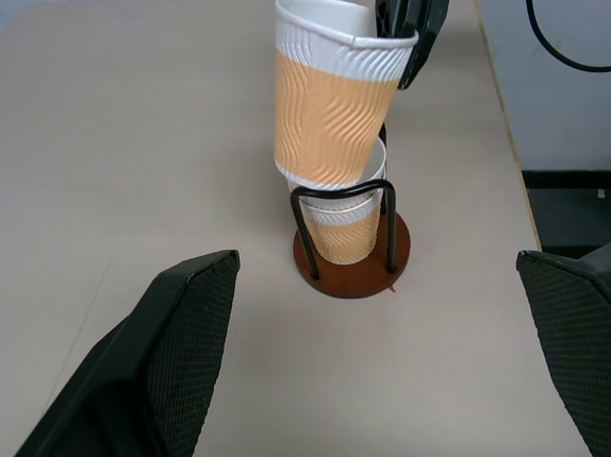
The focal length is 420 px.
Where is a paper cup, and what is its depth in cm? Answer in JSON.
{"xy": [339, 73], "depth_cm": 19.9}
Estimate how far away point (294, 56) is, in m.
0.20
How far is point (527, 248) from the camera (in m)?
0.36
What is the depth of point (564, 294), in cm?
8.4
